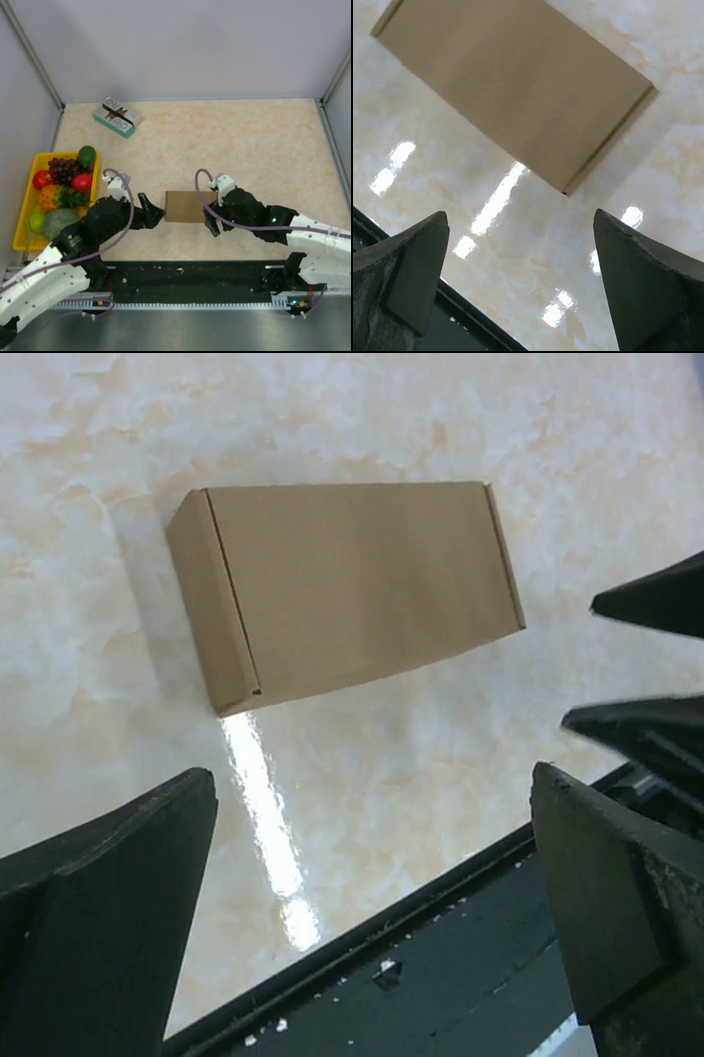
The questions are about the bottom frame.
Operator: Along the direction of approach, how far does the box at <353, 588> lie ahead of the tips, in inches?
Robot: Around 6 in.
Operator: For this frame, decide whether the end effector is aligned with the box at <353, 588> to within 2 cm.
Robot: No.
